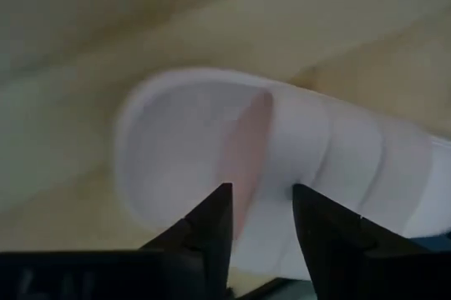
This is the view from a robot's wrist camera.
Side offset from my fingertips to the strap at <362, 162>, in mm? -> right 47 millimeters
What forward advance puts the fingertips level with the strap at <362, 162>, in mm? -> 19 millimeters
